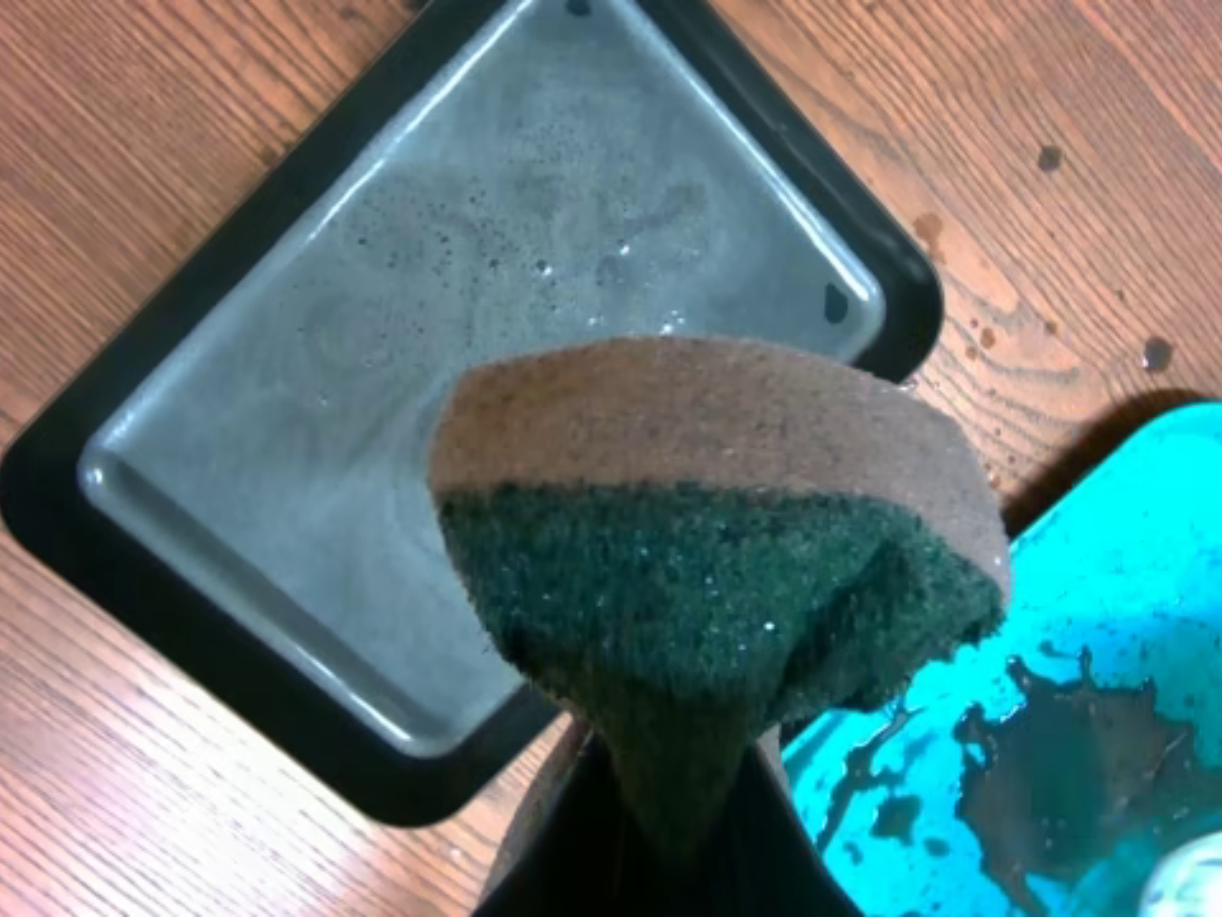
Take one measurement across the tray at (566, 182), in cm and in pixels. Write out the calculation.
Real size ≈ 27.3 cm
Edges: (177, 663), (775, 87)
Size in pixels = √((775 - 177)² + (663 - 87)²) = 830 px
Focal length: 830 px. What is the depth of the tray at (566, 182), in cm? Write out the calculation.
Depth = focal length · real size / size in pixels = 830 · 27.3 / 830 = 27.3 cm
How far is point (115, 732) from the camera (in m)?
0.310
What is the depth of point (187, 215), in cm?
27.9
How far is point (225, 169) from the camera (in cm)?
27.7
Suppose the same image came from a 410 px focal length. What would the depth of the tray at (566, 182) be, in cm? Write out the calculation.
Depth = focal length · real size / size in pixels = 410 · 27.3 / 830 = 13.5 cm
